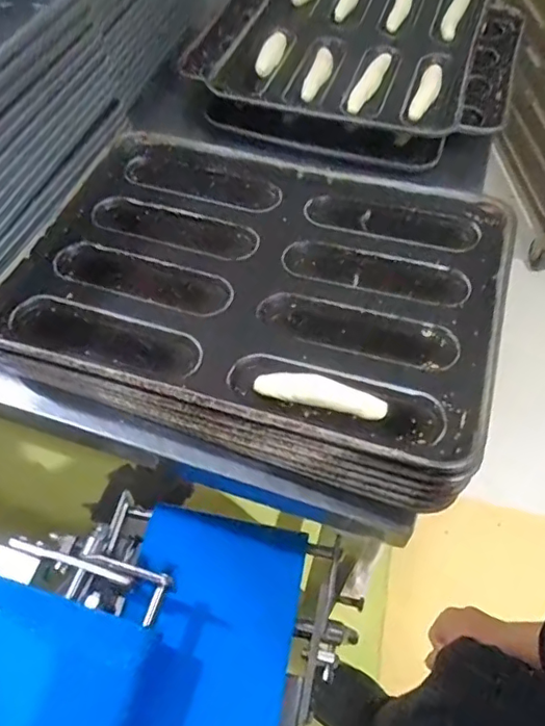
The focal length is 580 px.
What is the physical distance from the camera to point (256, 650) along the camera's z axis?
26.65 inches

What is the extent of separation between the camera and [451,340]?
609 mm

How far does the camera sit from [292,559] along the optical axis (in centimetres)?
71.6

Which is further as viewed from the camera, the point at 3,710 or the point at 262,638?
the point at 262,638

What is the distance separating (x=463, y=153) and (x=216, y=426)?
759 mm

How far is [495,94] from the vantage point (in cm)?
99.8

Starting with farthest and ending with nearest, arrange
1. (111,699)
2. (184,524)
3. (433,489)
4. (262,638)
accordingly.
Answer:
(184,524)
(262,638)
(111,699)
(433,489)

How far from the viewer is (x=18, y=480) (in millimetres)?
1553

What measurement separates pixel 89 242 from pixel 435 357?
0.429 m

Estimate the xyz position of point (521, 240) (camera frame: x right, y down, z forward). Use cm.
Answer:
(99.6, -48.8, 232.4)

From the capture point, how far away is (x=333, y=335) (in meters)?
0.618

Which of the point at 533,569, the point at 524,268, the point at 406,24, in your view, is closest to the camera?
the point at 406,24

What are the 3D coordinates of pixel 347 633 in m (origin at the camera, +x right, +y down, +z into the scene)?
(0.090, 0.324, 0.695)

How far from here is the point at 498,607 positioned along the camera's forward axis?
147.7 cm

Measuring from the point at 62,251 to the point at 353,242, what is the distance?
349 mm

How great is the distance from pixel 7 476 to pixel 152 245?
110.4 centimetres

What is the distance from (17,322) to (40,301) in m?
0.035

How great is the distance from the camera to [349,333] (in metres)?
0.614

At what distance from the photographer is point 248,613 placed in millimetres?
692

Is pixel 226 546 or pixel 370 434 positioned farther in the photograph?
pixel 226 546

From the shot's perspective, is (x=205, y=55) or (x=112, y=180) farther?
(x=205, y=55)

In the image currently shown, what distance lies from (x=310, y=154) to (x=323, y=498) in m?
0.585

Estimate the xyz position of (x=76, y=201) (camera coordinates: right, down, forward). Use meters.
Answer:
(-0.248, -0.204, 0.735)
